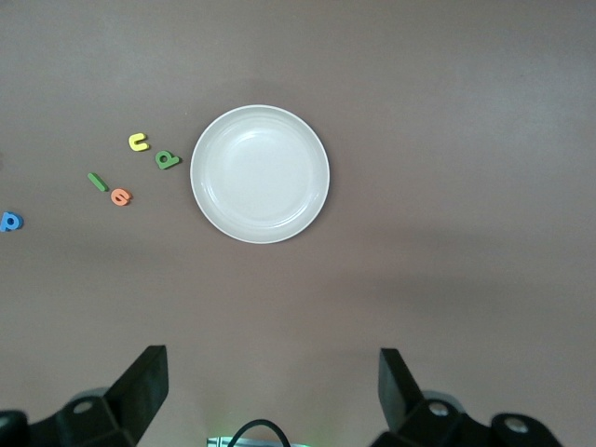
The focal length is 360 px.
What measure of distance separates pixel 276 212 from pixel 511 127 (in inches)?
14.49

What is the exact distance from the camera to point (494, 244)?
56.3cm

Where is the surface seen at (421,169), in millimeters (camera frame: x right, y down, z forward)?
(180, -82, 537)

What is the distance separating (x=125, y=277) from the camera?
0.575 m

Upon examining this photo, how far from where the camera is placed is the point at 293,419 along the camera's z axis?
25.12 inches

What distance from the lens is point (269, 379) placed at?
61.8 cm

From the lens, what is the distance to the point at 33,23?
19.25 inches

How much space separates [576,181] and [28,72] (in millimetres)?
817

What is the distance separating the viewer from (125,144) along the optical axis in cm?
52.7

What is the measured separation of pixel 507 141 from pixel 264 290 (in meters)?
0.433

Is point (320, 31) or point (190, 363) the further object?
point (190, 363)

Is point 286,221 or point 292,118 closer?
point 292,118

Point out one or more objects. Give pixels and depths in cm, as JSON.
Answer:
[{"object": "beige plate", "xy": [260, 173], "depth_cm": 53.4}]

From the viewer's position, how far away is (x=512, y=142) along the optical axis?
0.527 metres

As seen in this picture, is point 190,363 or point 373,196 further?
point 190,363

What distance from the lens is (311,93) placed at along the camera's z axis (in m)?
0.511

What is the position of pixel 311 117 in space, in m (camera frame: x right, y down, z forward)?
(0.016, -0.154, 0.519)

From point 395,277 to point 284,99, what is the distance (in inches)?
12.70
